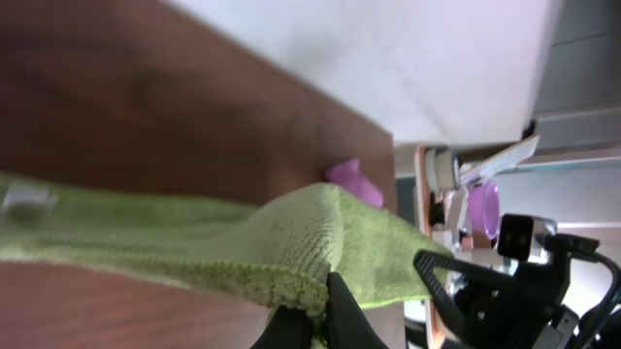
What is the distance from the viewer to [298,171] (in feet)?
1.667

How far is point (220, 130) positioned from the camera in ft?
1.223

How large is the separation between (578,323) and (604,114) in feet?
9.419

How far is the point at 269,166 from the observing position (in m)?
0.445

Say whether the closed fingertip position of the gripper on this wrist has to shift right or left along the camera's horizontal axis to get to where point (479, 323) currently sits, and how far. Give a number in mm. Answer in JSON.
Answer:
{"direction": "right", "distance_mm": 132}

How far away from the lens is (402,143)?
1176 mm

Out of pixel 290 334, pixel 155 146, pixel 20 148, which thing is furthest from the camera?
pixel 155 146

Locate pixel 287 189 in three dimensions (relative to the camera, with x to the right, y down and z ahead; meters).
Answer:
(-0.038, 0.022, 0.477)

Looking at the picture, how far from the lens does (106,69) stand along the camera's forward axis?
0.873ft

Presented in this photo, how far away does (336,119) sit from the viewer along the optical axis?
2.111ft

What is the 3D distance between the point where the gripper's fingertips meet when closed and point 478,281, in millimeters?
223

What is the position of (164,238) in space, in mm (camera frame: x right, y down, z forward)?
(-134, 58, 283)

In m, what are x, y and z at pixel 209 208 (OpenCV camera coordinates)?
(-0.114, 0.037, 0.345)

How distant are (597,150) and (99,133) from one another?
237.8cm

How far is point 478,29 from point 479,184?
1409 millimetres

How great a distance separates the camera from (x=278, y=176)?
461 millimetres

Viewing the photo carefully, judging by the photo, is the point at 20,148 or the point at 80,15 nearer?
the point at 20,148

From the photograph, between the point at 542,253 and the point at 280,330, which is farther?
the point at 542,253

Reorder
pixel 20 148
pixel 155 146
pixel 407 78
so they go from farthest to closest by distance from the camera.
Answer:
pixel 407 78
pixel 155 146
pixel 20 148

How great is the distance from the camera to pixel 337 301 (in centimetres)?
7.1

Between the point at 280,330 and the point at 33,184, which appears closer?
the point at 280,330

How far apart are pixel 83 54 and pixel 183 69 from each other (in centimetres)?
9.6

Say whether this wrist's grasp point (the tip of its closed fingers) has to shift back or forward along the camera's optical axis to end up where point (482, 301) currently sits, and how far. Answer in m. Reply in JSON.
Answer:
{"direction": "forward", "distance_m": 0.157}

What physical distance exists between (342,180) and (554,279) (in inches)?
14.36

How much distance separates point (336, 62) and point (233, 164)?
0.864 ft

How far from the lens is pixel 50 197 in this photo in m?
0.225

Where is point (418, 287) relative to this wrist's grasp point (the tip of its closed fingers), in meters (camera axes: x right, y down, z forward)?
(0.087, 0.058, 0.161)
